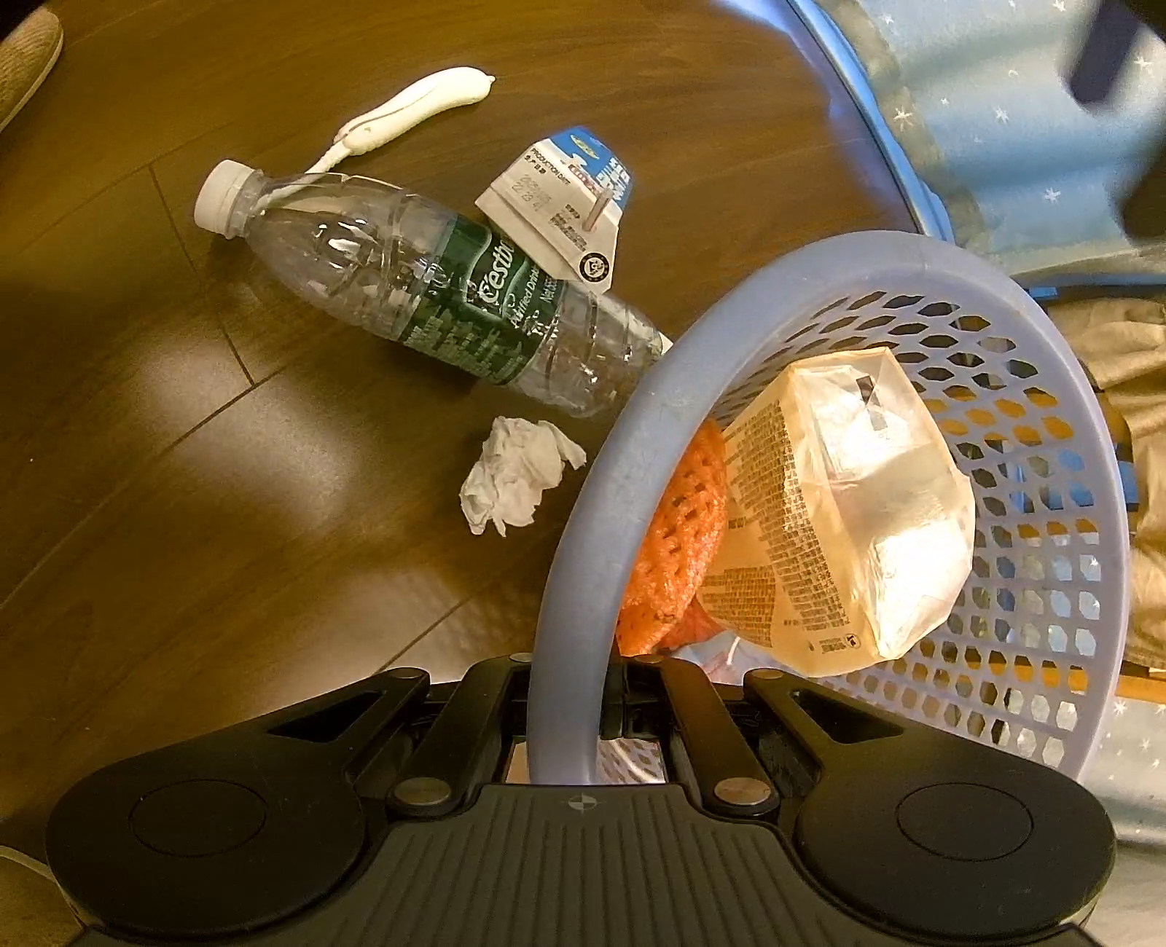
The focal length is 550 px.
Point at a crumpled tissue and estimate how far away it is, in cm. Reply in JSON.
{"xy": [518, 474], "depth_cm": 23.7}
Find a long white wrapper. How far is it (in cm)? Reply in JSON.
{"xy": [416, 110], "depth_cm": 21.6}
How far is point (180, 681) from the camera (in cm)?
17.4
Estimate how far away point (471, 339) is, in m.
0.208
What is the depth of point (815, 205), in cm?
41.4
